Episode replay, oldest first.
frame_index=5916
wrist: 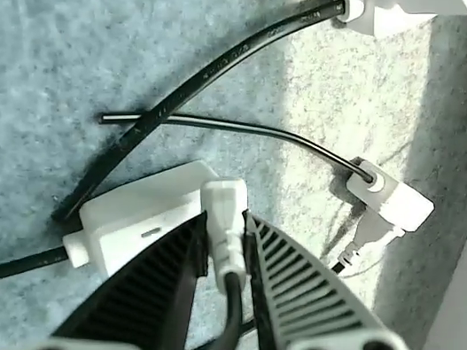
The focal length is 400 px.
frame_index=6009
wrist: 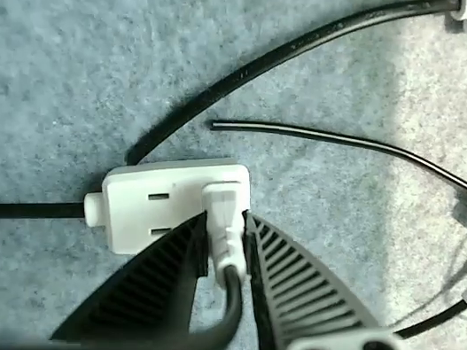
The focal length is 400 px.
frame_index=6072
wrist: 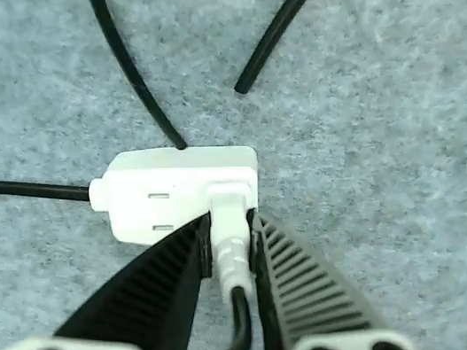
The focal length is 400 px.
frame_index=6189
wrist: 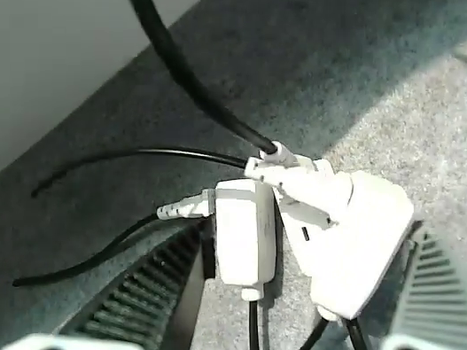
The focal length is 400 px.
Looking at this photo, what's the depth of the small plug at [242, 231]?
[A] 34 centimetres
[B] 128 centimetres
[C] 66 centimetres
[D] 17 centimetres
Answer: [D] 17 centimetres
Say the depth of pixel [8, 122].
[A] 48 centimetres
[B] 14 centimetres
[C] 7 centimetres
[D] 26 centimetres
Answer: [D] 26 centimetres
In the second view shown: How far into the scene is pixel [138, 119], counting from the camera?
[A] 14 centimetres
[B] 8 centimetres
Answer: [A] 14 centimetres
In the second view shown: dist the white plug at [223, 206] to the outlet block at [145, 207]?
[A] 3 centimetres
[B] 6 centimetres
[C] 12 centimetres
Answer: [A] 3 centimetres
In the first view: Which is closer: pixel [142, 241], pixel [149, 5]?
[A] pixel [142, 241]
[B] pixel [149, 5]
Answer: [B] pixel [149, 5]
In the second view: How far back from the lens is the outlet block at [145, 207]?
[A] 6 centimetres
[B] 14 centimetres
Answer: [B] 14 centimetres
